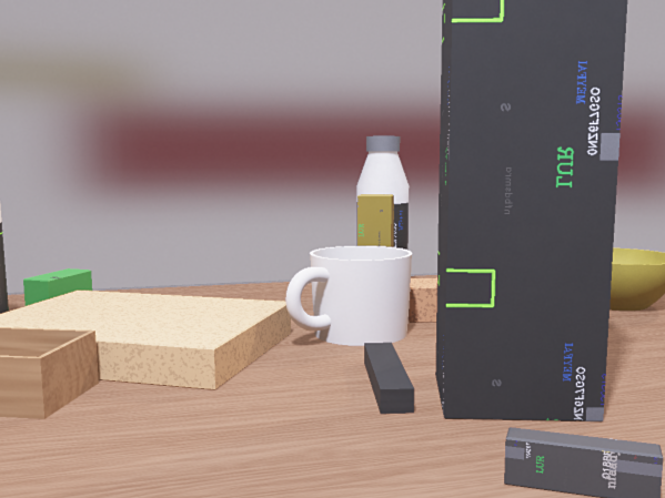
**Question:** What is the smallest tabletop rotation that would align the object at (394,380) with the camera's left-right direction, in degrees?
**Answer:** 87 degrees

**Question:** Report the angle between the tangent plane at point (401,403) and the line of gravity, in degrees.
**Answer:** 0 degrees

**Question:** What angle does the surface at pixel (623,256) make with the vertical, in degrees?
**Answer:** 12 degrees

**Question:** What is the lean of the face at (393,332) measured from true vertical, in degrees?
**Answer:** 4 degrees

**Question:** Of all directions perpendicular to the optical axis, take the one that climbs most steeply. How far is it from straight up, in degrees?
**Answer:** 8 degrees

